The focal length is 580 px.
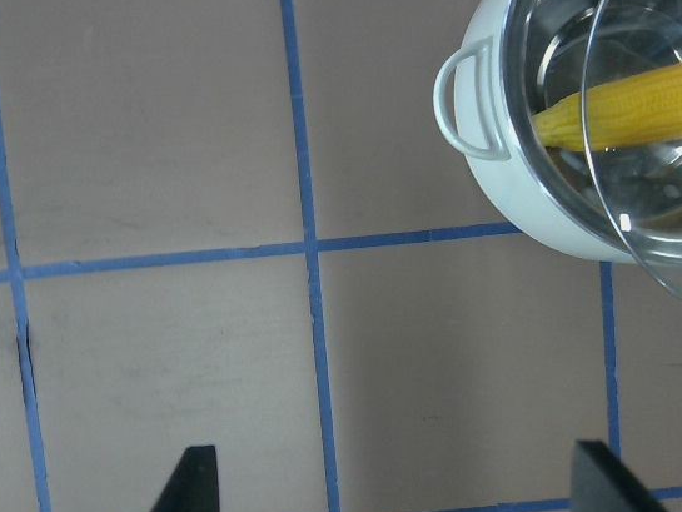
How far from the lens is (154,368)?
0.47m

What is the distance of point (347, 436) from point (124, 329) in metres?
0.20

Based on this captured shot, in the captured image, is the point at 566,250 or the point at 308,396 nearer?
the point at 566,250

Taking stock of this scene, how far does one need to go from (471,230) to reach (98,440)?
349 millimetres

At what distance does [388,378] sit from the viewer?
1.564ft

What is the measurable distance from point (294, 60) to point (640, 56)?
0.26 metres

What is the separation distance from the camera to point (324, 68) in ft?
1.50

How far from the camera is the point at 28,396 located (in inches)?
18.71

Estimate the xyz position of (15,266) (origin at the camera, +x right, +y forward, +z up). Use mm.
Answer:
(-261, 466, -8)

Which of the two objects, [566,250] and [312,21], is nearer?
[566,250]

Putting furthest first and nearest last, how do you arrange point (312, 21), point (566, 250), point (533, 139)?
point (312, 21) → point (566, 250) → point (533, 139)

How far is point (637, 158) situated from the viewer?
1.362 feet

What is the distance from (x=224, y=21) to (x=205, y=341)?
10.02 inches

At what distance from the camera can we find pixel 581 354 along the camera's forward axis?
47.7 centimetres

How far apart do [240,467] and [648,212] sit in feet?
1.22

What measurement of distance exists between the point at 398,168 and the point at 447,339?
145mm

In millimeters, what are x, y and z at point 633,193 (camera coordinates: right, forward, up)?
(211, 414, 45)

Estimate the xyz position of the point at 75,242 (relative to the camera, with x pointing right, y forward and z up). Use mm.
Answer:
(-212, 465, 11)

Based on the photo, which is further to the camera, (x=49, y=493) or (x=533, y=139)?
(x=49, y=493)

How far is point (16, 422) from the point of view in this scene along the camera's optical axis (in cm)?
47.7

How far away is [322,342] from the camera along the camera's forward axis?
474 mm

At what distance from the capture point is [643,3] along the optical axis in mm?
410

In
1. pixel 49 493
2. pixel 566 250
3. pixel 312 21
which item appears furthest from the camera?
pixel 49 493
